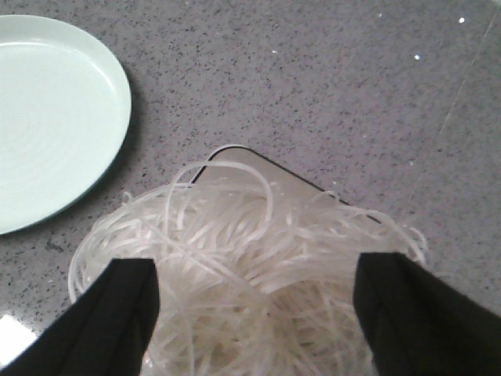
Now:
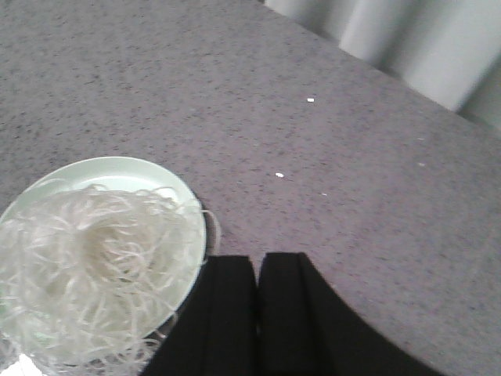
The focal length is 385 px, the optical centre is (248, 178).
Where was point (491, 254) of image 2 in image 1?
[462, 95]
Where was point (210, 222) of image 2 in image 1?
[137, 86]
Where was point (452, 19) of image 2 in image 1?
out of view
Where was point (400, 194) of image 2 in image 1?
[359, 43]
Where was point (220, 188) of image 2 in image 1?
[146, 49]
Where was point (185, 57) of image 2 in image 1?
out of view
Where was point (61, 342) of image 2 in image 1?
out of view
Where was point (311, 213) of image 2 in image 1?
[259, 69]
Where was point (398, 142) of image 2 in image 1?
out of view
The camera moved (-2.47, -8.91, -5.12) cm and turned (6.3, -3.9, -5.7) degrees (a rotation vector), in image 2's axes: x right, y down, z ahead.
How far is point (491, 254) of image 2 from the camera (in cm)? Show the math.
Match in image 1: (462, 95)
Lens distortion: small
Without the rotation = (462, 95) rotated by (-6.3, 3.9, 5.7) degrees = (500, 159)
Parallax in y = 159 - 254 = -95 px
Pixels from centre = 159 - 178 = -19 px
Depth = (focal length × move down - pixels from centre × move ahead) / parallax = (385 × (-8.91) - (-19) × (-5.12)) / (-95) = (-3430.35 - 97.28) / (-95) = -3527.63 / (-95) = 37.1 cm
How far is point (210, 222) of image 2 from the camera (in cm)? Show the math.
Match in image 1: (137, 86)
Lens distortion: small
Without the rotation = (137, 86) rotated by (-6.3, 3.9, 5.7) degrees = (174, 122)
Parallax in y = 122 - 222 = -100 px
Pixels from centre = 122 - 178 = -56 px
Depth = (focal length × move down - pixels from centre × move ahead) / parallax = (385 × (-8.91) - (-56) × (-5.12)) / (-100) = (-3430.35 - 286.72) / (-100) = -3717.07 / (-100) = 37.2 cm
